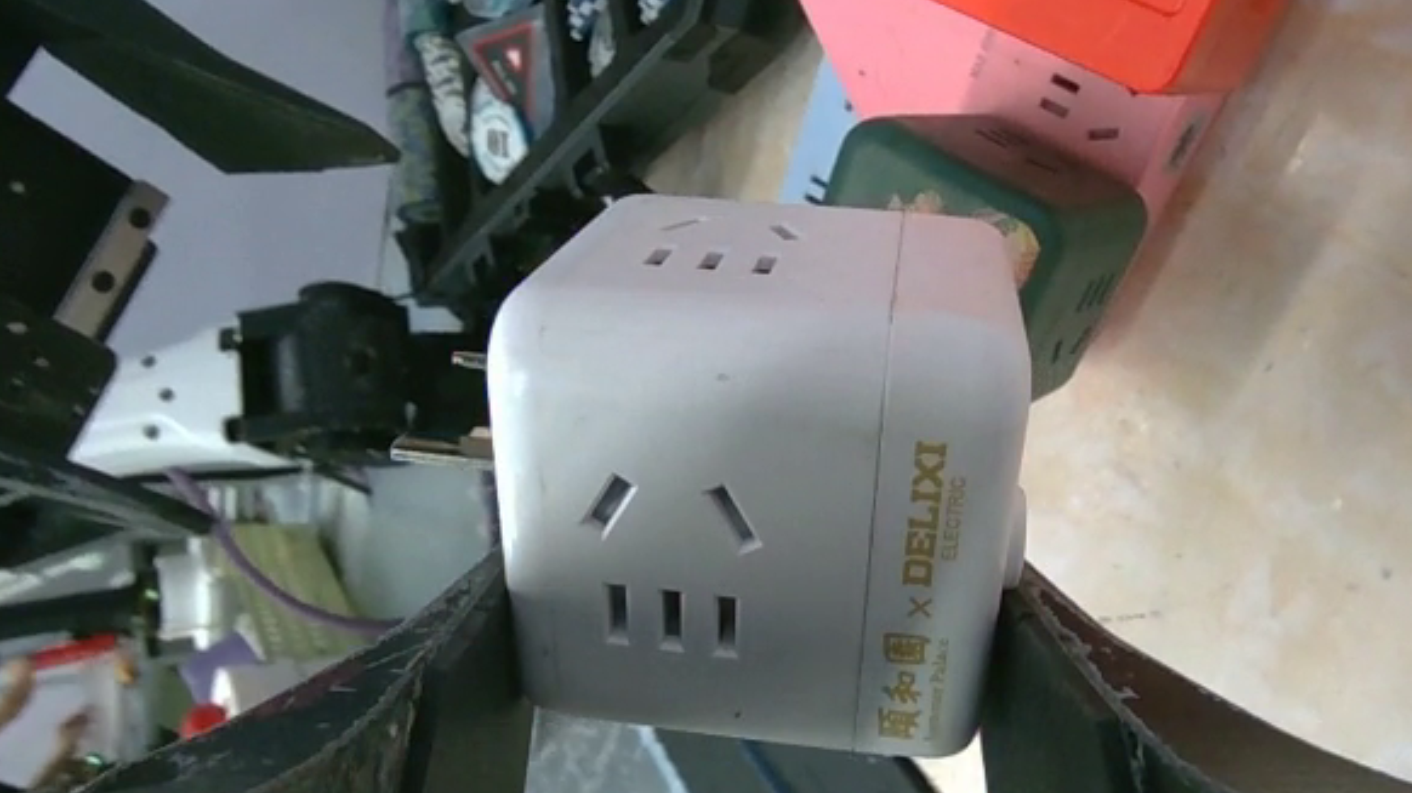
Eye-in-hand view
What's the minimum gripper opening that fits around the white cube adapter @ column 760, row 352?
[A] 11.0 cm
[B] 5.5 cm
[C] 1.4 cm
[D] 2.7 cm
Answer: B
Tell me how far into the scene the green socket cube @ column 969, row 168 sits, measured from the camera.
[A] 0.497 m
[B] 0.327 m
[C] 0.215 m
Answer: C
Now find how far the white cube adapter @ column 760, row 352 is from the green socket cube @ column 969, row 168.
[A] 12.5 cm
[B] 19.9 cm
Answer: A
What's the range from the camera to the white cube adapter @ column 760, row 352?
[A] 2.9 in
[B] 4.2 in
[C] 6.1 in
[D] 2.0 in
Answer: B
